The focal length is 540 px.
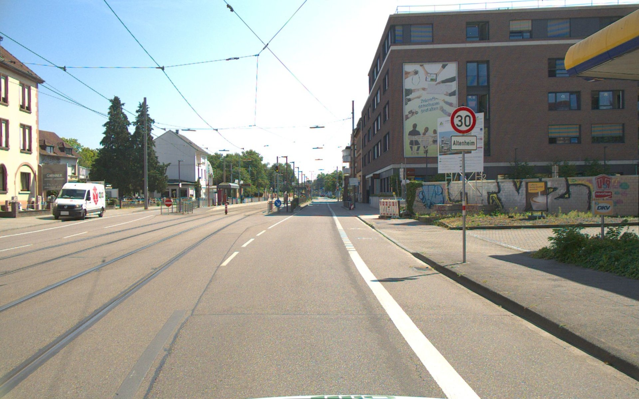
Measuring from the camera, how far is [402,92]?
50.2m

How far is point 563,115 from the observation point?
48.9 m

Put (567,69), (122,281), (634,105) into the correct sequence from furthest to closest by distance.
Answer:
(634,105)
(567,69)
(122,281)

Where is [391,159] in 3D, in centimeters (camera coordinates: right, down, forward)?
(626, -329, 5057)

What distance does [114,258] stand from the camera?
44.7 ft

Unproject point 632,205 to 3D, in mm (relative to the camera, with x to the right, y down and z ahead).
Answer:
(13616, 382, 23804)

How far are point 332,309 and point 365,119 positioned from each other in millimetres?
73237

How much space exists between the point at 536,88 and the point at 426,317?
1856 inches

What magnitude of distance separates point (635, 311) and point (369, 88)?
6919cm

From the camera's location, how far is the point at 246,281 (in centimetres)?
978

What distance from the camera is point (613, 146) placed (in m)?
48.5

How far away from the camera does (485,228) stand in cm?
2162

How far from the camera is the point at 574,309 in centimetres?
696

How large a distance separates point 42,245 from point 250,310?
44.9 ft

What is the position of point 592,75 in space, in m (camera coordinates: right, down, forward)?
(8.37, -3.58, 16.79)

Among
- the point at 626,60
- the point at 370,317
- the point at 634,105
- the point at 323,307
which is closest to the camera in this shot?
the point at 370,317

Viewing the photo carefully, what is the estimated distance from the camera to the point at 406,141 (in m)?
50.2

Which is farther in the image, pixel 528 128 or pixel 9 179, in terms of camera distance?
pixel 528 128

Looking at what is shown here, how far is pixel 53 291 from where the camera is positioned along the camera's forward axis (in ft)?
29.3

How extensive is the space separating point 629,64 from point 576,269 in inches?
332

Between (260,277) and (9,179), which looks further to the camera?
(9,179)

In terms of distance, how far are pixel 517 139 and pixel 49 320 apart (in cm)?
4794

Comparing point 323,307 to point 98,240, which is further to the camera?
point 98,240
